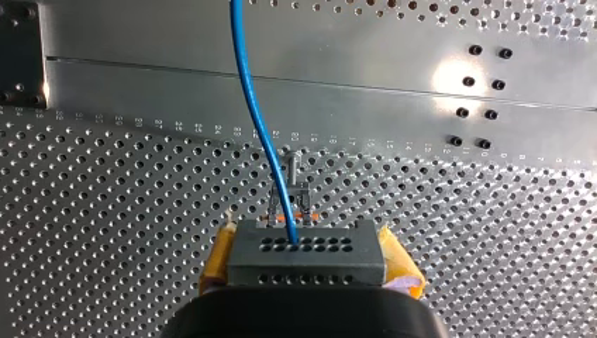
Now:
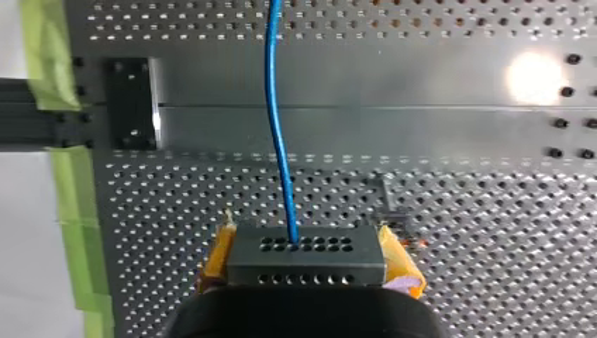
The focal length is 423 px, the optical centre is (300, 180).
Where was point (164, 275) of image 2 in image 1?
[51, 249]
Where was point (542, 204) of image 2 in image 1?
[441, 190]
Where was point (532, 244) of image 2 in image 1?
[431, 228]
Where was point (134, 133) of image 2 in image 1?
[19, 87]
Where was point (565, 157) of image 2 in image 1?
[464, 145]
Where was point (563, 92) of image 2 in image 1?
[465, 81]
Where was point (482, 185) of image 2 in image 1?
[386, 168]
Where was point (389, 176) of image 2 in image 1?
[298, 154]
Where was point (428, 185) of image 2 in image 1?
[337, 165]
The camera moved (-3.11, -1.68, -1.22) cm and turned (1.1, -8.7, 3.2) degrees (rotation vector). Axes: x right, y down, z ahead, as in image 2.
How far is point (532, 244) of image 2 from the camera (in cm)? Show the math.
Match in image 1: (431, 228)
Lens distortion: small
Without the rotation = (431, 228) rotated by (-1.1, 8.7, -3.2) degrees = (509, 230)
Parallax in x = 509 - 532 = -23 px
Pixels from centre = 509 - 300 = 209 px
Depth = (focal length × move right - pixels from centre × move ahead) / parallax = (423 × (-3.11) - 209 × (-1.22)) / (-23) = (-1315.53 - (-254.98)) / (-23) = -1060.55 / (-23) = 46.1 cm
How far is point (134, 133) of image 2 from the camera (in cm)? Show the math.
Match in image 1: (19, 87)
Lens distortion: small
Without the rotation = (19, 87) rotated by (-1.1, 8.7, -3.2) degrees = (100, 116)
Parallax in x = 100 - 134 = -34 px
Pixels from centre = 100 - 300 = -200 px
Depth = (focal length × move right - pixels from centre × move ahead) / parallax = (423 × (-3.11) - (-200) × (-1.22)) / (-34) = (-1315.53 - 244) / (-34) = -1559.53 / (-34) = 45.9 cm
